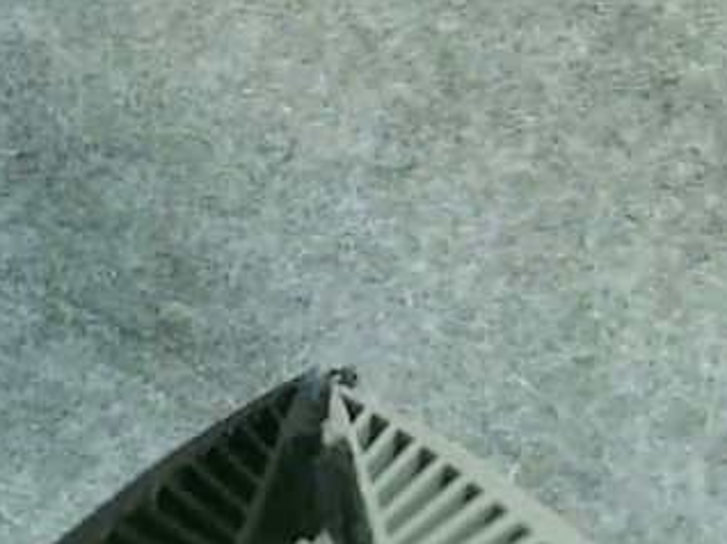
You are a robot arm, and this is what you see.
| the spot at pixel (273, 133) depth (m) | 0.215 |
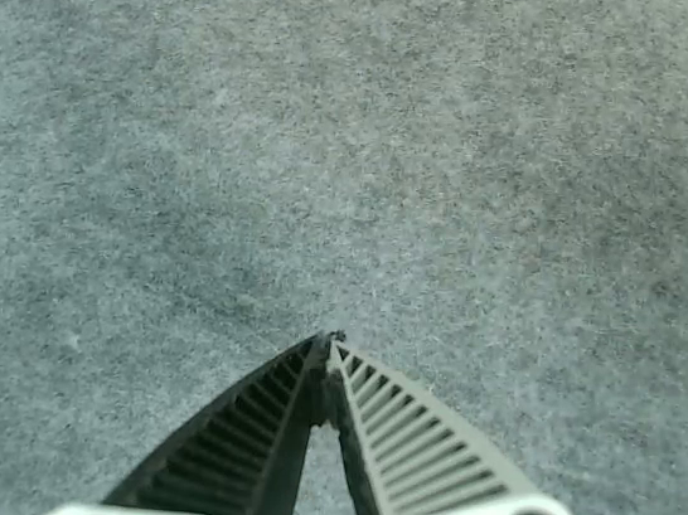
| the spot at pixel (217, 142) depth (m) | 0.224 |
